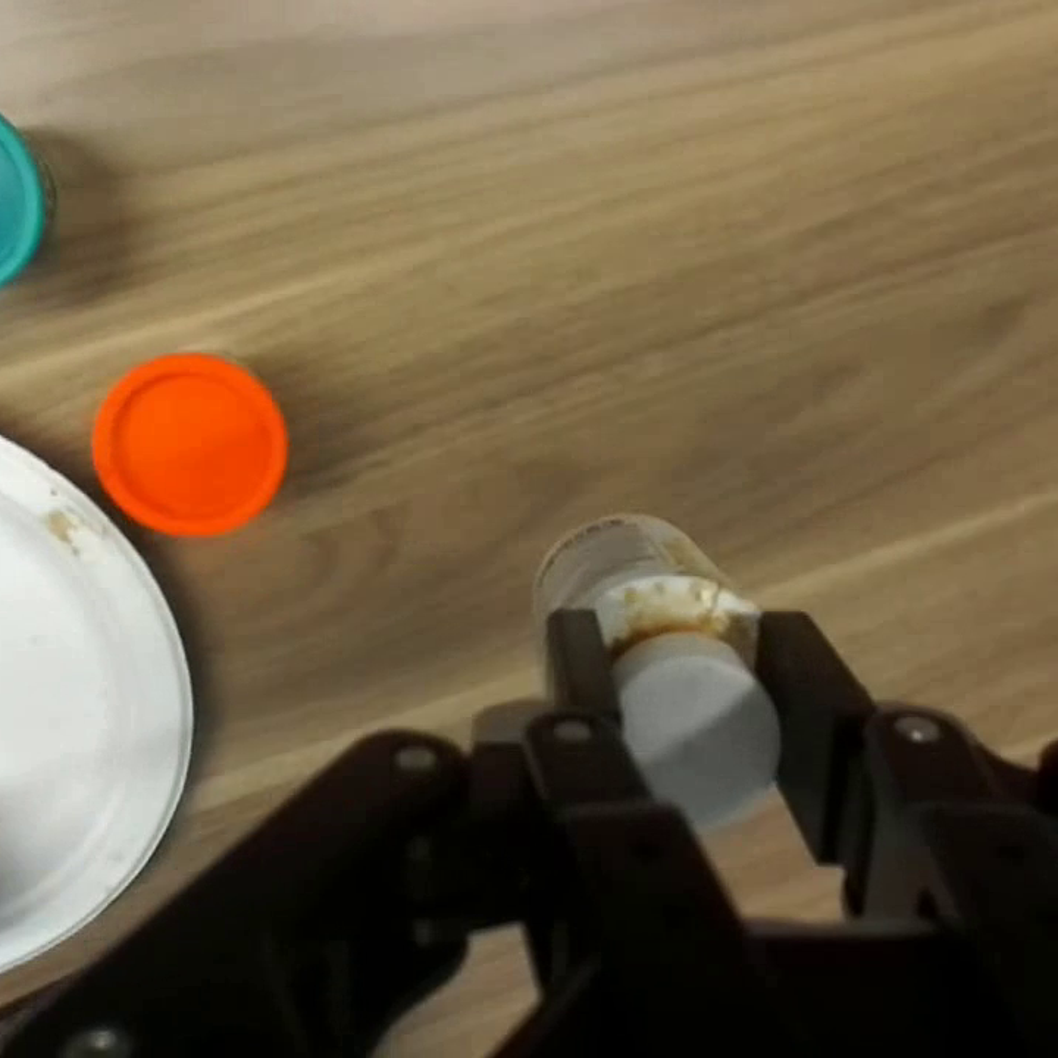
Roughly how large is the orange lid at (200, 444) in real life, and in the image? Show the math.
True size ≈ 5.1 cm
Endpoints: (93, 444), (287, 444)
Apparent size = 287 - 93 = 194 px
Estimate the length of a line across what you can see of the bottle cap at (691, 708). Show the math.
True size ≈ 2.8 cm
Endpoints: (654, 638), (745, 809)
Apparent size = √((745 - 654)² + (809 - 638)²) = 194 px
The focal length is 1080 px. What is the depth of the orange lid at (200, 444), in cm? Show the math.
Depth = focal length · true size / apparent size = 1080 · 5.1 / 194 = 28.4 cm
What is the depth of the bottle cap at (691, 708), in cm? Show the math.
Depth = focal length · true size / apparent size = 1080 · 2.8 / 194 = 15.6 cm
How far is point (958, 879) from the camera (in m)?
0.093
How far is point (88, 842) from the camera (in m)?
0.375
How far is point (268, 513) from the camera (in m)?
0.359
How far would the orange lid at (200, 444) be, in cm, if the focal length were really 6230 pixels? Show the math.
Depth = focal length · true size / apparent size = 6230 · 5.1 / 194 = 163.8 cm
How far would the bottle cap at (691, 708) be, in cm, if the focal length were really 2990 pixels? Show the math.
Depth = focal length · true size / apparent size = 2990 · 2.8 / 194 = 43.2 cm
